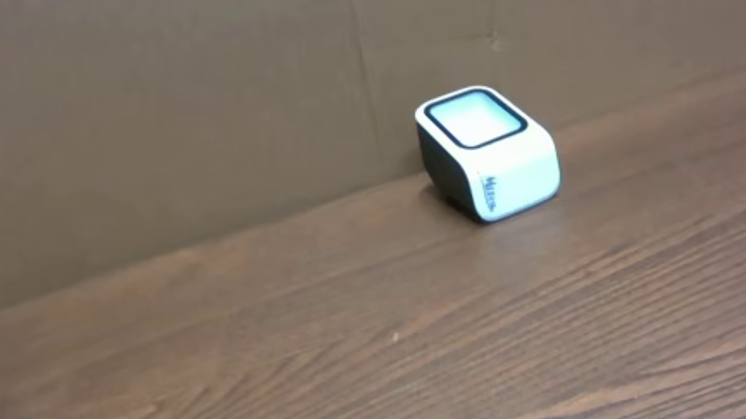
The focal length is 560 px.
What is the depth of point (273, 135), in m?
0.607
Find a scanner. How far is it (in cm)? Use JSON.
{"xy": [488, 154], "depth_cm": 48.6}
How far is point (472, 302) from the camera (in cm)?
41.0
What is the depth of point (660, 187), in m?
0.484
